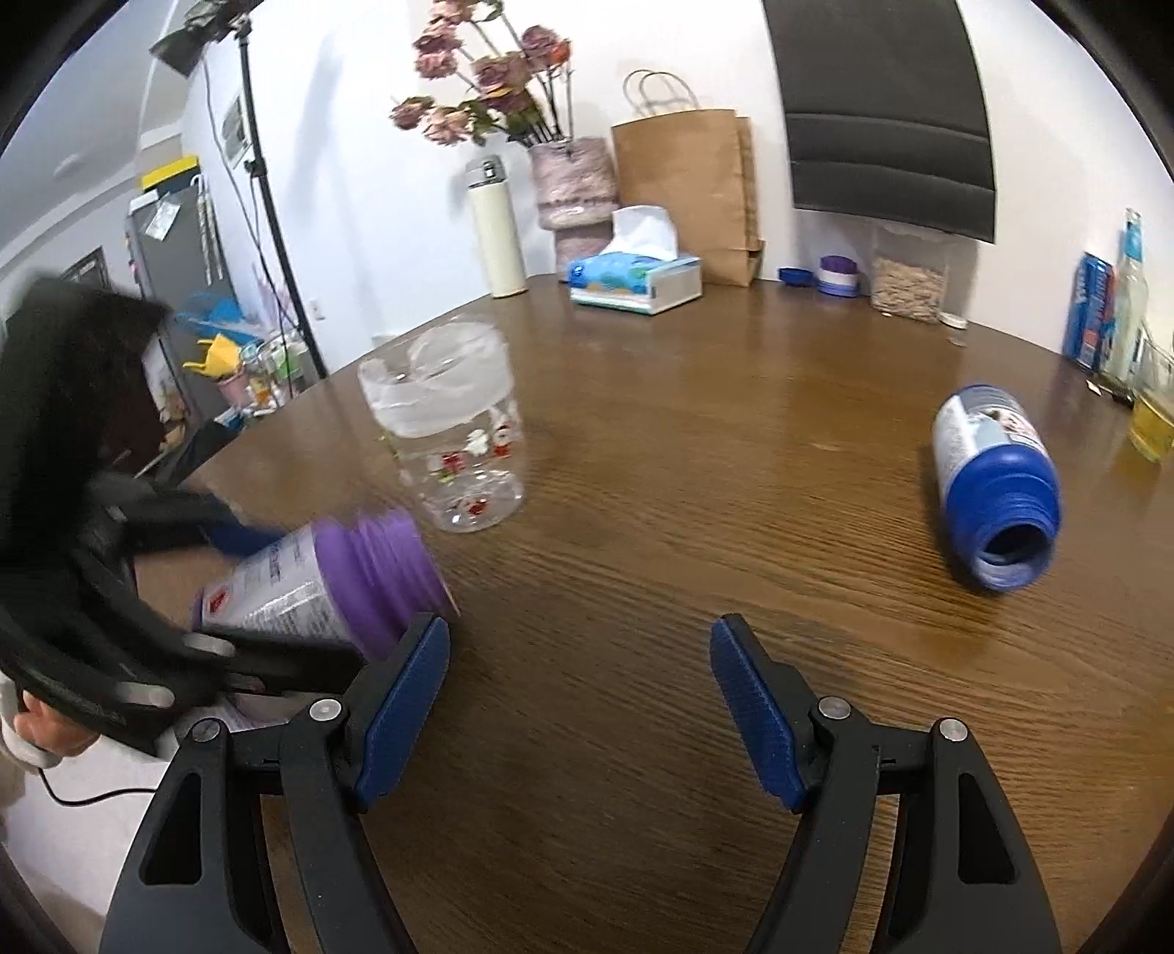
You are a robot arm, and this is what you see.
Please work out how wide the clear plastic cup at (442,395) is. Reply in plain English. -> Roughly 6.0 cm.
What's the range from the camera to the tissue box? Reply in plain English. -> Maybe 46.3 cm.
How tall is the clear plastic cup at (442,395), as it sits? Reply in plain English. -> I'd say 8.9 cm.
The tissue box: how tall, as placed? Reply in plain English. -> It stands 5.7 cm high.
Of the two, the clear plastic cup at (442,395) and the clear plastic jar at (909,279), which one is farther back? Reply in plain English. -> The clear plastic jar, I'd say.
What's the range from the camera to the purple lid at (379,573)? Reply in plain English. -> It's roughly 14.0 cm from the lens.
